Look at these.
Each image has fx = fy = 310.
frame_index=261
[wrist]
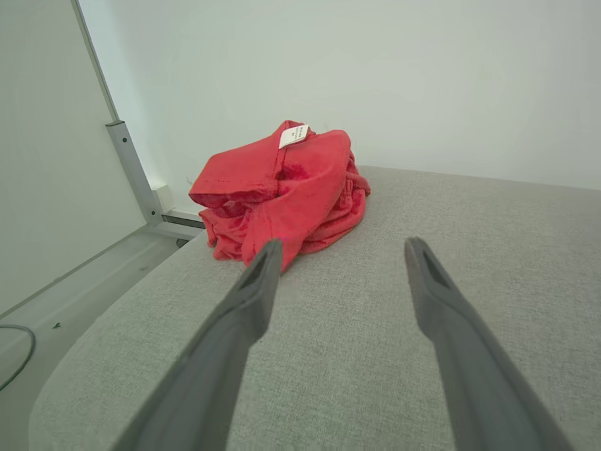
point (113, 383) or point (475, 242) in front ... Point (113, 383)
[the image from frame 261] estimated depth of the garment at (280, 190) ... 314 mm
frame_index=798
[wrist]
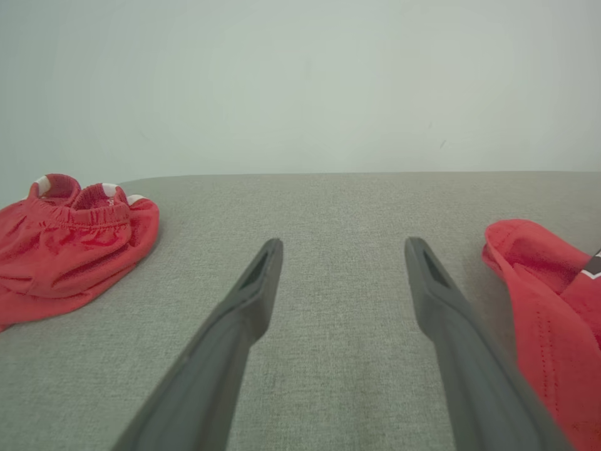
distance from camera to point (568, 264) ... 208 mm
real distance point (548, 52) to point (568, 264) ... 526 mm
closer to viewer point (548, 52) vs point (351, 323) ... Point (351, 323)
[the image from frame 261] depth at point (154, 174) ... 1043 mm
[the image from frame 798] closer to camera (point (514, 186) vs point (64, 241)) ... Point (64, 241)
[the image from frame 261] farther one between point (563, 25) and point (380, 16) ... Point (380, 16)
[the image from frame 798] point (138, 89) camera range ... 604 mm
